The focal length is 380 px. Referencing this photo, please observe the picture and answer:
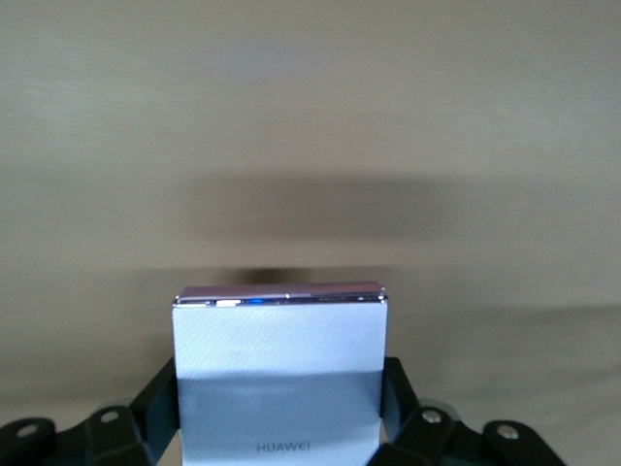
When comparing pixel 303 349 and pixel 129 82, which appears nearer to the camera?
pixel 303 349

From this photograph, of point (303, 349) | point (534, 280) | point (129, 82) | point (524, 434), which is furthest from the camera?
point (534, 280)

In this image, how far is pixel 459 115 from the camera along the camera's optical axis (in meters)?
0.177

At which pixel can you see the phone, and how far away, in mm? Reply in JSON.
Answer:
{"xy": [279, 373], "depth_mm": 127}

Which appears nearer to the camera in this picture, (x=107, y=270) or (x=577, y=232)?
(x=107, y=270)

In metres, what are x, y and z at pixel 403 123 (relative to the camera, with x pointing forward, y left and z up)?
(0.175, -0.042, 0.052)

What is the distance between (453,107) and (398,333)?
11.6 cm

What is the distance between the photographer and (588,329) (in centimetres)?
21.3

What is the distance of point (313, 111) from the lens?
16.8 centimetres

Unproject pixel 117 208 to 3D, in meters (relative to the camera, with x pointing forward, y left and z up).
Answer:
(0.166, 0.087, 0.012)

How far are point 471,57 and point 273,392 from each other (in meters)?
0.167

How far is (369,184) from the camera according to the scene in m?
0.179

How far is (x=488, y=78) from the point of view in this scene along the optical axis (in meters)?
0.175

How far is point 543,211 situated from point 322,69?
13.4 centimetres

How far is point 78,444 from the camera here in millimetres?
104

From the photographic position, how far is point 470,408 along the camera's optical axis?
0.699ft

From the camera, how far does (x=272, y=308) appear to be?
12.4cm

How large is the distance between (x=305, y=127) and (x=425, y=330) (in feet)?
0.398
